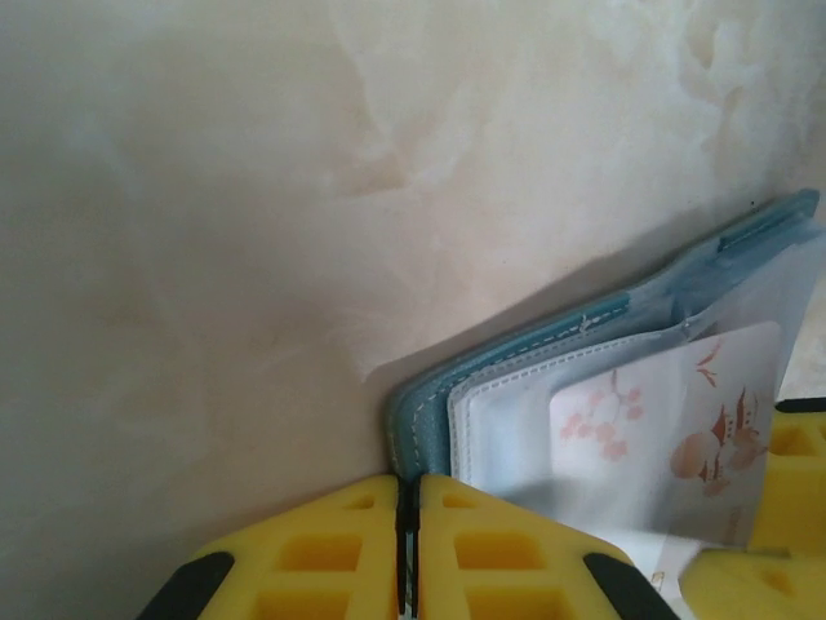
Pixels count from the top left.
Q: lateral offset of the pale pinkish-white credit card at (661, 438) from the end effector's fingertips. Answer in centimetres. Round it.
It comes to 6cm to the right.
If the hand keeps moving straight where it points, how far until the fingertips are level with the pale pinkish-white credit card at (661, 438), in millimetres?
Around 26mm to go.
